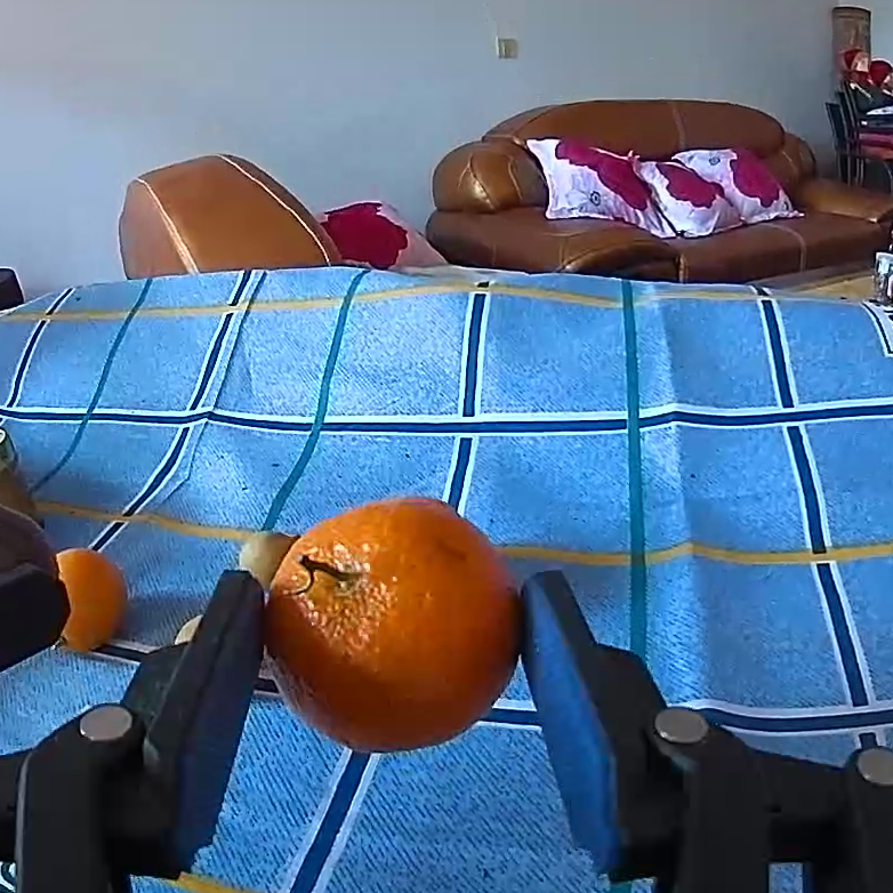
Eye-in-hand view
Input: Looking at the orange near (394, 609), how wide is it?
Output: 42 mm.
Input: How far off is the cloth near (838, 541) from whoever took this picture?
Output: 231 mm.
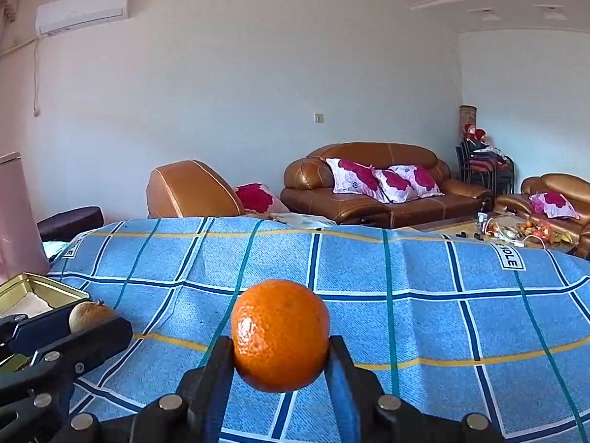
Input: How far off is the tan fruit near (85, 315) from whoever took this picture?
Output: 129 mm.
